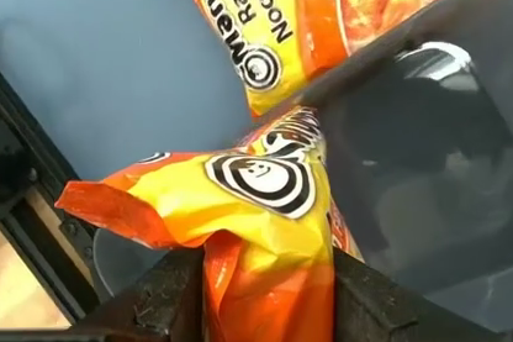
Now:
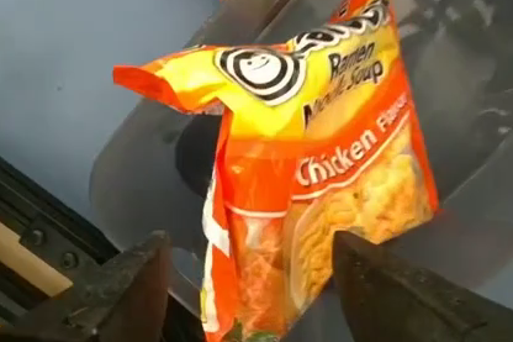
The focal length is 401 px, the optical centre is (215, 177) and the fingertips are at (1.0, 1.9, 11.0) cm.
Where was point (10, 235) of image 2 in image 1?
[55, 217]
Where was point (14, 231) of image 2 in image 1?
[57, 217]
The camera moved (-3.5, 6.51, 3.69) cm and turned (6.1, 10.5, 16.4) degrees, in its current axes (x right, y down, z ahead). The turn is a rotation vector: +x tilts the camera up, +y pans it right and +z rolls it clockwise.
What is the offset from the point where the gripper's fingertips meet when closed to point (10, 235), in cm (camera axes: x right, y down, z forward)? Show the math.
In image 1: (55, 217)
Lens distortion: small
Corrected for the turn = (55, 217) rotated by (-6.1, -10.5, -16.4) degrees = (-15, 327)
Shift in y = 327 - 235 = 92 px
Pixels from centre = 327 - 177 = 150 px
Depth = (focal length * move down - pixels from centre * move ahead) / shift = (401 * 6.51 - 150 * 3.69) / 92 = (2610.51 - 553.5) / 92 = 2057.01 / 92 = 22.4 cm
Right of the camera: about -11.6 cm
Down from the camera: about 3.2 cm
From the fingertips = (right, down, depth) - fingertips = (-11.6, 3.2, 22.4) - (1.0, 1.9, 11.0) = (-12.6, 1.3, 11.4) cm
Between the fingers? no
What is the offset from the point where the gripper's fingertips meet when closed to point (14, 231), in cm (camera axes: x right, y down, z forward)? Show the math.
In image 1: (57, 217)
Lens distortion: small
Corrected for the turn = (57, 217) rotated by (-6.1, -10.5, -16.4) degrees = (-13, 326)
Shift in y = 326 - 231 = 95 px
Pixels from centre = 326 - 177 = 149 px
Depth = (focal length * move down - pixels from centre * move ahead) / shift = (401 * 6.51 - 149 * 3.69) / 95 = (2610.51 - 549.81) / 95 = 2060.7 / 95 = 21.7 cm
Right of the camera = (x - centre x) * depth / focal length = (14 - 215) * 21.7 / 401 = -10.9 cm
Down from the camera = (y - centre y) * depth / focal length = (231 - 177) * 21.7 / 401 = 2.9 cm
From the fingertips = (right, down, depth) - fingertips = (-10.9, 2.9, 21.7) - (1.0, 1.9, 11.0) = (-11.9, 1.0, 10.7) cm
Between the fingers? no
